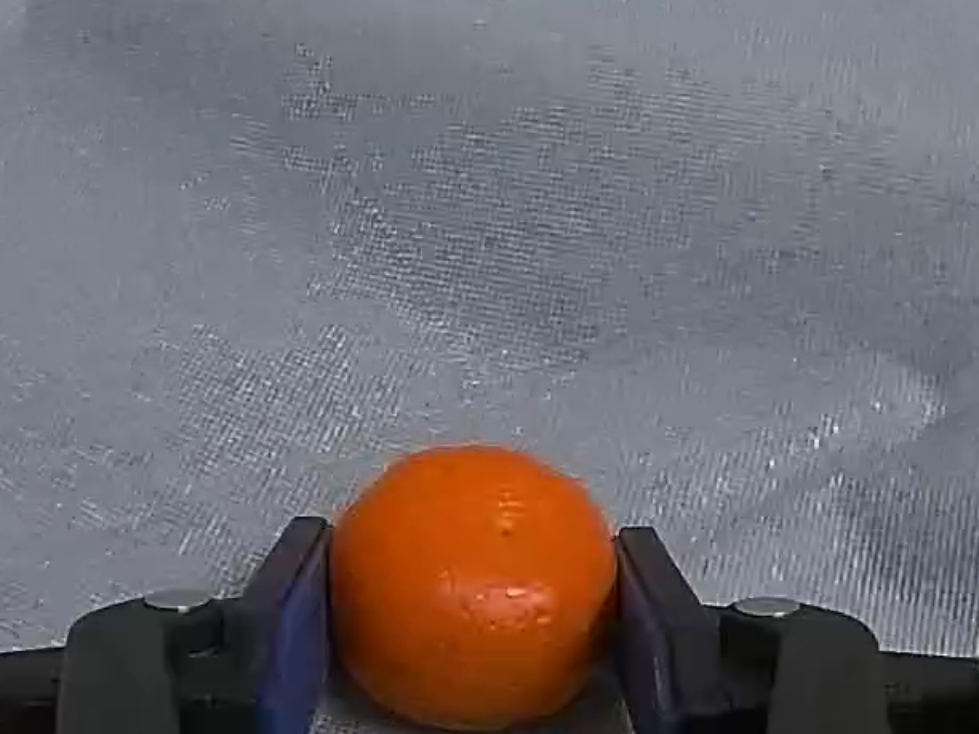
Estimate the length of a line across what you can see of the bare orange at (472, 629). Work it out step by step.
Physical size ≈ 3.3 cm
Edge pixels: (472, 445), (472, 730)
Apparent size = 730 − 445 = 285 px
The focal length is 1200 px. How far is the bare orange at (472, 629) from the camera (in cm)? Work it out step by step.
Distance = focal length × physical size ÷ apparent size = 1200 × 3.3 ÷ 285 = 13.9 cm
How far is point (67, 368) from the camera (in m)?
0.18
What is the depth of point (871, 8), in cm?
31.7
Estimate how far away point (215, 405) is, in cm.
17.8
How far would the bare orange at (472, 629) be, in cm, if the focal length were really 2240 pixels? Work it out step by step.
Distance = focal length × physical size ÷ apparent size = 2240 × 3.3 ÷ 285 = 25.9 cm
